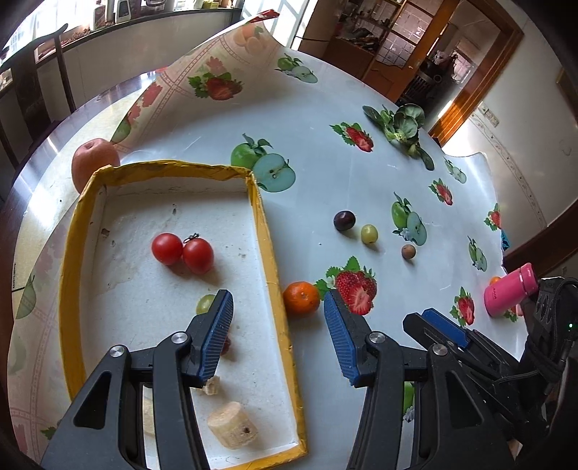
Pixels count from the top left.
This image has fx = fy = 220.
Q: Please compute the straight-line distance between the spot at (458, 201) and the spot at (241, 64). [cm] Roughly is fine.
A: 58 cm.
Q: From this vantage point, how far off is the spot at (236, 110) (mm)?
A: 303 mm.
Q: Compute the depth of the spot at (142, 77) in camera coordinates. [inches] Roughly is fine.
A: 16 in.
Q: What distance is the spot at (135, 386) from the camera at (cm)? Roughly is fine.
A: 6 cm.
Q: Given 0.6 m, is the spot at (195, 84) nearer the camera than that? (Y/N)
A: Y.
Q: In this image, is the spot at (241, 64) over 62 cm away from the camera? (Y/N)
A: N.
